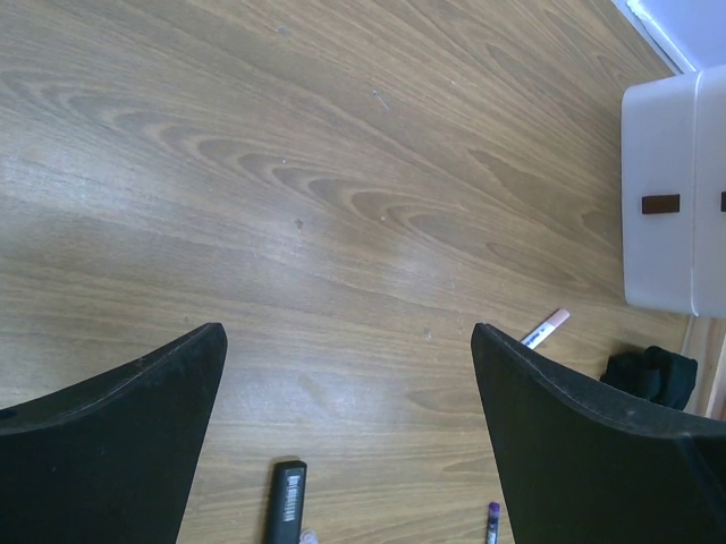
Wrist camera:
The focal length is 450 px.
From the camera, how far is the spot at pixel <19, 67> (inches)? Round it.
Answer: 9 inches
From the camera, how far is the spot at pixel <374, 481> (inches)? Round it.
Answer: 15 inches
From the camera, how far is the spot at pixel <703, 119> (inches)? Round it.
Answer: 18 inches
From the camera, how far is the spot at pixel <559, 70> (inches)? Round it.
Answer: 18 inches
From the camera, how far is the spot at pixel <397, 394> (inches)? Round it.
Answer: 15 inches
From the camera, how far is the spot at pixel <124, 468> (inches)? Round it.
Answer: 3 inches
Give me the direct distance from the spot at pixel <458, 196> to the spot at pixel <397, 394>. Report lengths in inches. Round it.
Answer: 7 inches
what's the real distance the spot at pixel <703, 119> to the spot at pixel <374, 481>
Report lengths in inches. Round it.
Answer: 19 inches
